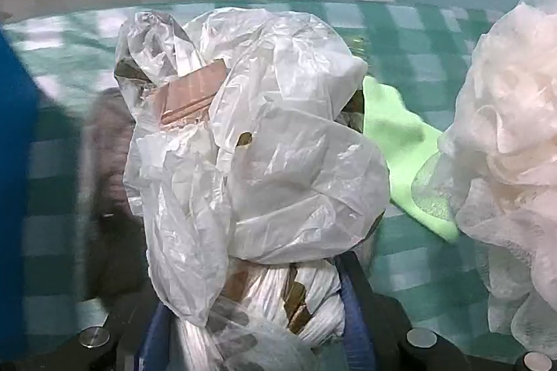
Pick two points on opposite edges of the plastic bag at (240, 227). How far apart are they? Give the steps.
Physical size ≈ 5.5 cm
Endpoints: (145, 233), (377, 219)
Size in pixels = sqrt((377 - 145)^2 + (233 - 219)^2) = 232 px
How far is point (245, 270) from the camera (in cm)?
9.4
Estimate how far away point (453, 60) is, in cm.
36.9
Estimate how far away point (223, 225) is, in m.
0.087
